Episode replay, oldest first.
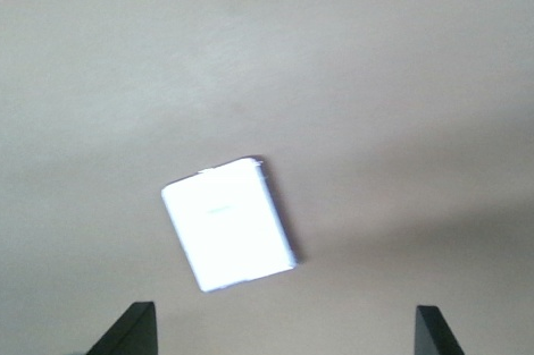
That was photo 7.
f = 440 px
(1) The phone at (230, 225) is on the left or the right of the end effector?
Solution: left
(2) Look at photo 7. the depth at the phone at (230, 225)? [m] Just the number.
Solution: 0.33
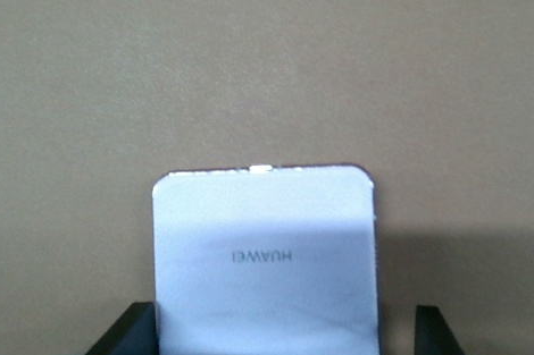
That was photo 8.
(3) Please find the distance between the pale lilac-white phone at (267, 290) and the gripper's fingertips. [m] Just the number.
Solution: 0.02
